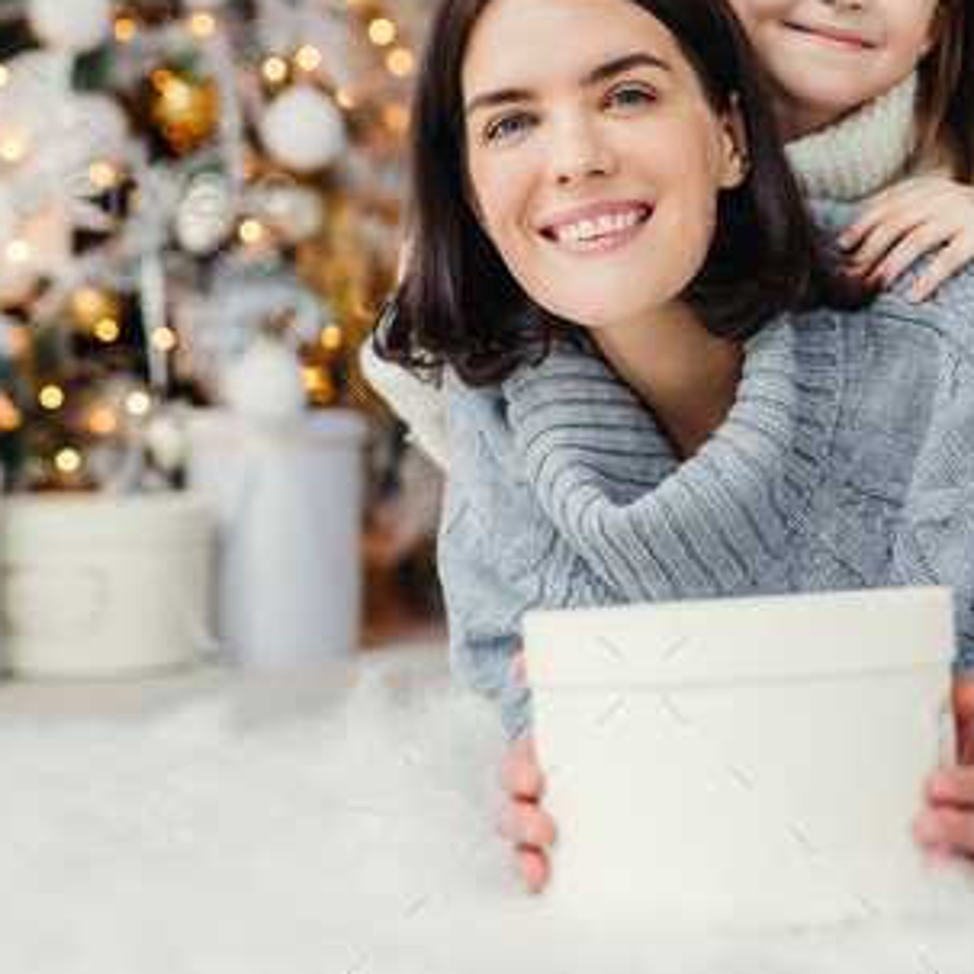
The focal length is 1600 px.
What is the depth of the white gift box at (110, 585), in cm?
178.1
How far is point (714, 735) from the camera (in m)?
0.656
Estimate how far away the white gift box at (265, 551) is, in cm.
189.5
